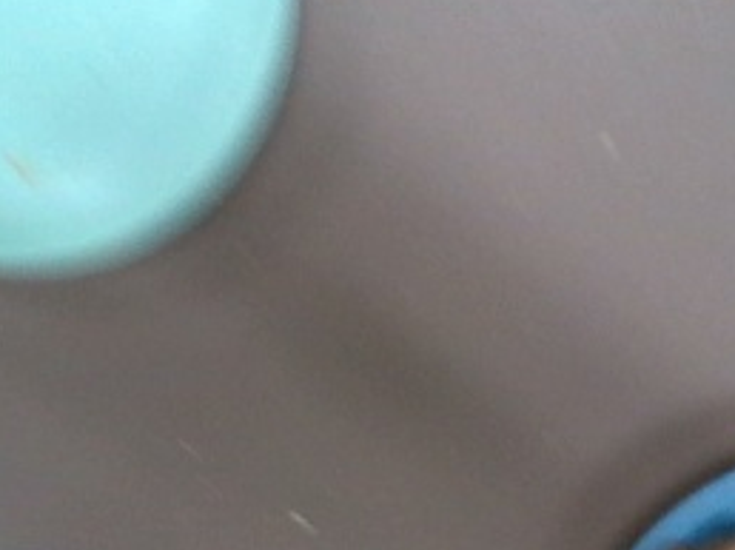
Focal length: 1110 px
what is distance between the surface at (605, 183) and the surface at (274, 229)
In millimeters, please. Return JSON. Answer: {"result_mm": 119}
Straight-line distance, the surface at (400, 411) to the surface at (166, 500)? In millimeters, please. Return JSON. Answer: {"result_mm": 103}
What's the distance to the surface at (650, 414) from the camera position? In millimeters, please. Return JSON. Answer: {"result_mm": 425}
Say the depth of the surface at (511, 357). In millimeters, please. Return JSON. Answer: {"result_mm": 420}
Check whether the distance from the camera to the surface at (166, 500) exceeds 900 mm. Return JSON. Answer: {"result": false}
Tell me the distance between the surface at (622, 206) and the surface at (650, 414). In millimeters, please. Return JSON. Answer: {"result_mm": 83}
